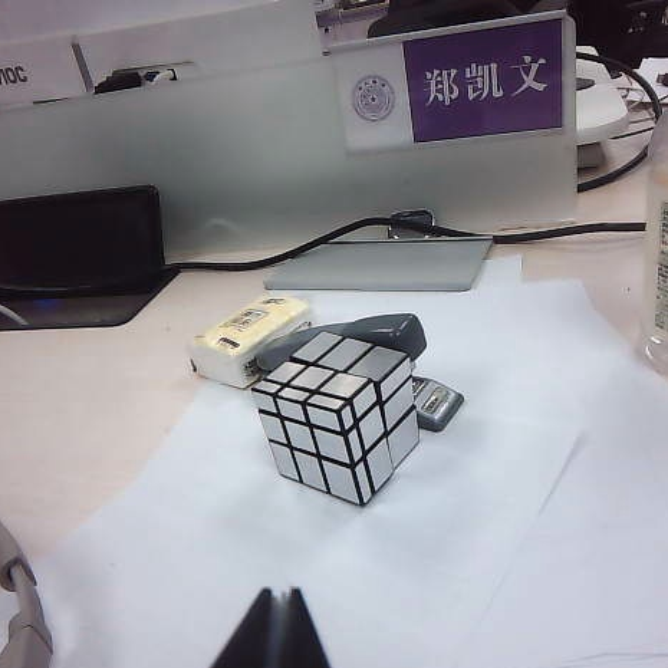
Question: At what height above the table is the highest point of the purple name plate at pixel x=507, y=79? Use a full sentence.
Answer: Measured up from the table, the highest point of the purple name plate at pixel x=507, y=79 is at 0.154 m.

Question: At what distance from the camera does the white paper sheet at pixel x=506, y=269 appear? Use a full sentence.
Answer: In camera coordinates, the white paper sheet at pixel x=506, y=269 has a depth of 0.509 m.

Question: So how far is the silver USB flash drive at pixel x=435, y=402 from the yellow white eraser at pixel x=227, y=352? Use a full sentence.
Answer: The actual distance between the silver USB flash drive at pixel x=435, y=402 and the yellow white eraser at pixel x=227, y=352 is close to 0.139 m.

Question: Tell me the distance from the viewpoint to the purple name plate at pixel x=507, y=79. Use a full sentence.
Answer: The range from the camera to the purple name plate at pixel x=507, y=79 is 0.508 m.

